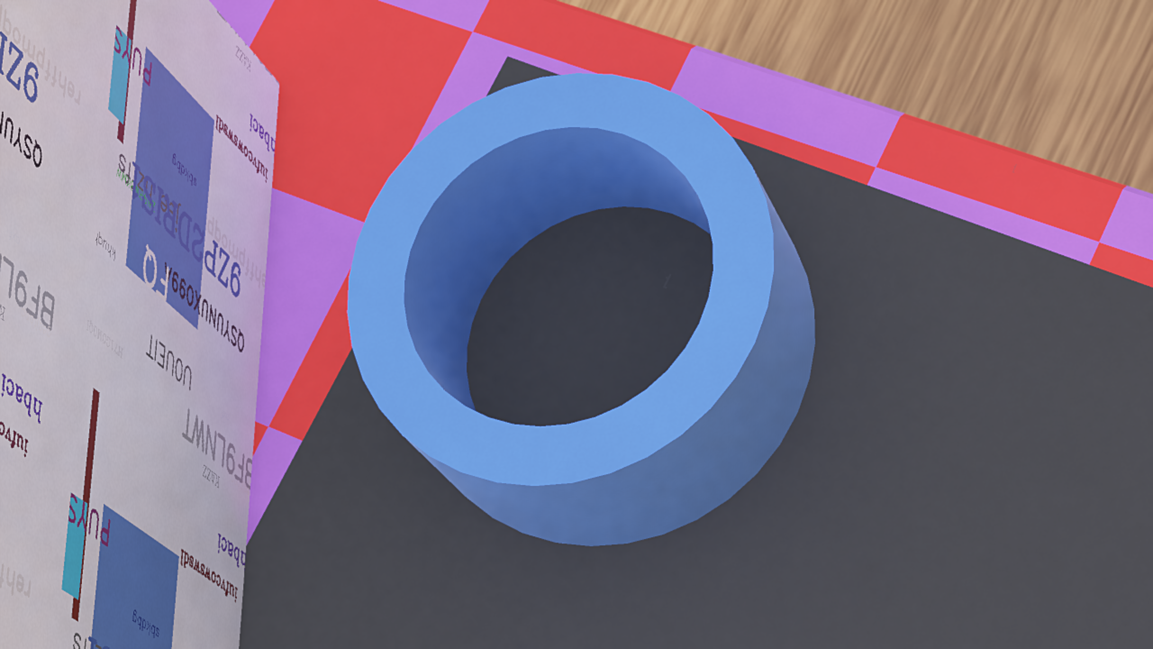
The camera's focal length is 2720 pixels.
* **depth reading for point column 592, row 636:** 0.656 meters.
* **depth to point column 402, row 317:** 0.647 meters.
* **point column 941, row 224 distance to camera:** 0.669 meters.
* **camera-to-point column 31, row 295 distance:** 0.586 meters.
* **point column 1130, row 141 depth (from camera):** 1.535 meters.
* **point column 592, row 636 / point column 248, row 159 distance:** 0.159 meters.
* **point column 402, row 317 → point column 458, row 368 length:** 0.041 meters.
